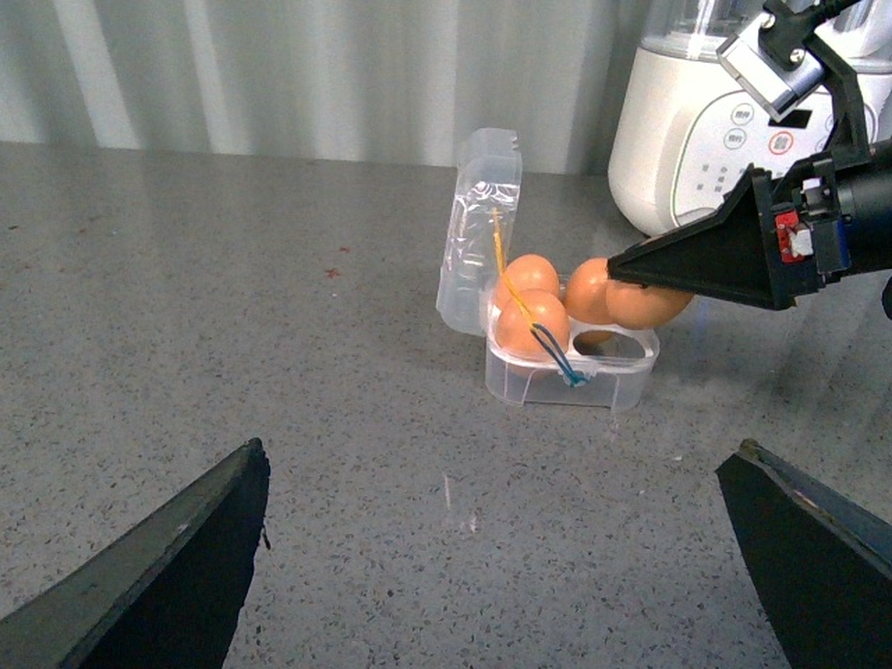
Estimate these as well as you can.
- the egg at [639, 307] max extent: 38 millimetres.
